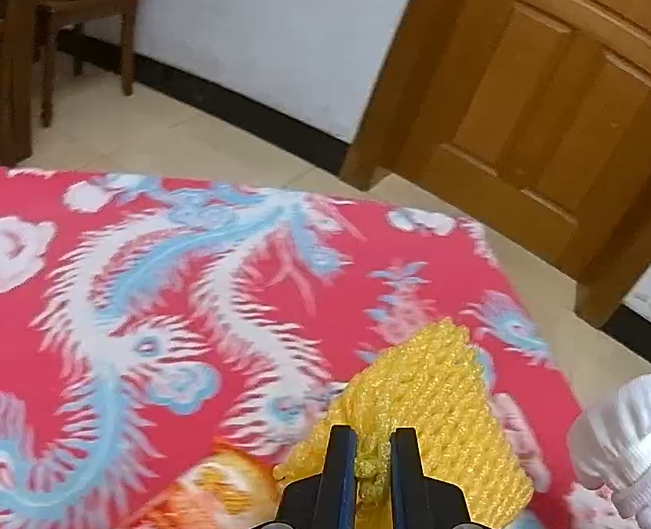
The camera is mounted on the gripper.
Question: i need the depth for the spot at (323, 132)
(in cm) Tell me briefly.
Answer: The camera is 157.3 cm from the spot at (323, 132).

Question: Tell me how far into the scene the spot at (453, 392) sits, measured from the camera. (in cm) Tell me briefly.
Answer: The depth is 13.4 cm.

Question: Identify whichever of the spot at (636, 486) and the spot at (78, 133) lies farther from the camera. Tell me briefly.
Answer: It would be the spot at (78, 133).

Question: How far into the scene is the spot at (489, 9), counting from the camera? (in cm) Tell me briefly.
Answer: Maybe 130.9 cm.

Question: The spot at (187, 386) is how far from the camera? (in cm) Tell me briefly.
Answer: Close to 24.5 cm.

Question: What's the z-distance of the spot at (632, 473) from the camera? (in cm) Tell me briefly.
Answer: About 16.4 cm.

Question: Any idea how far the spot at (489, 9) is from the spot at (187, 386)? (in cm) Tell me briefly.
Answer: Estimated: 149.0 cm.

